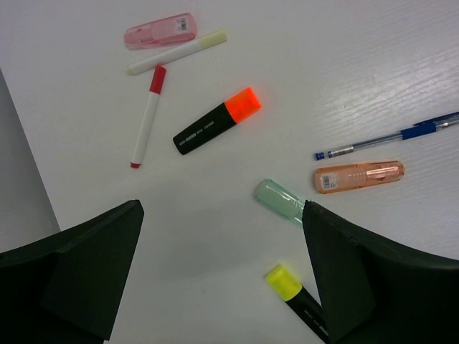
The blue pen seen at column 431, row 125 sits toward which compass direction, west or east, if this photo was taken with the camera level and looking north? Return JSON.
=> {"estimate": "east"}
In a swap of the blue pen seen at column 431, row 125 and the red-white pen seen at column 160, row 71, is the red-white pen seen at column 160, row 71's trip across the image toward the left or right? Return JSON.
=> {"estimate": "right"}
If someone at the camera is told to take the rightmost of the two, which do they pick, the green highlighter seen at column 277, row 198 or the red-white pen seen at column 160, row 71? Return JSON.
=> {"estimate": "the green highlighter"}
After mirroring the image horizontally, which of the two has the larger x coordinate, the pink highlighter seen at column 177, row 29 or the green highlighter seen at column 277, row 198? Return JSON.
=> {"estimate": "the pink highlighter"}
